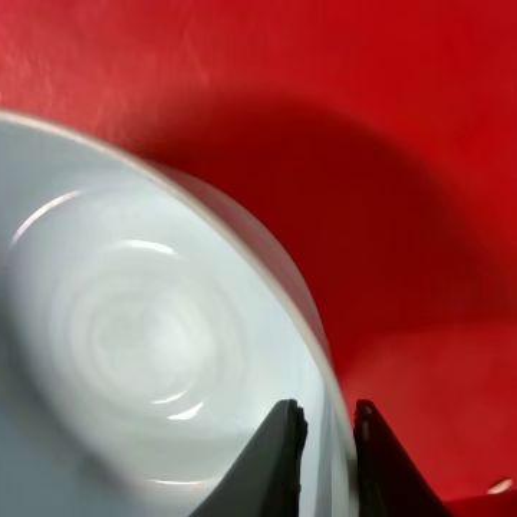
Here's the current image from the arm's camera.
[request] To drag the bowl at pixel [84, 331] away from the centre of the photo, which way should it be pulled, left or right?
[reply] left
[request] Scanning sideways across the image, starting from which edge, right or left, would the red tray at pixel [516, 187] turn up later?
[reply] left
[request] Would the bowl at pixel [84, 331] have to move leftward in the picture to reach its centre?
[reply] no
